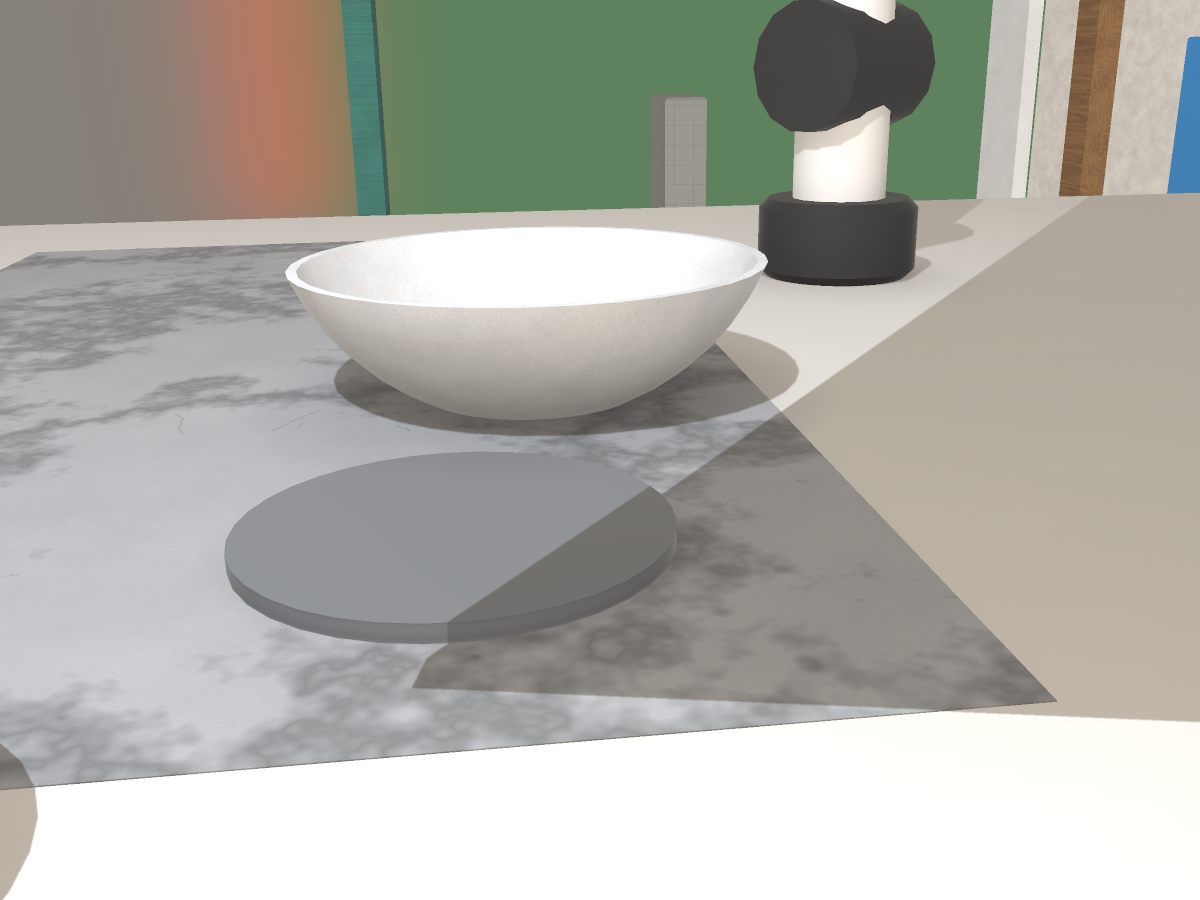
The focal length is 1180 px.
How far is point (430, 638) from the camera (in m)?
0.208
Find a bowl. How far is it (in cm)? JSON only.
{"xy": [528, 340], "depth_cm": 29.4}
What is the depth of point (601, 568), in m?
0.228
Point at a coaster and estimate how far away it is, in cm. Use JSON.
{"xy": [450, 547], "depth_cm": 23.9}
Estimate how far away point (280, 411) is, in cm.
34.7
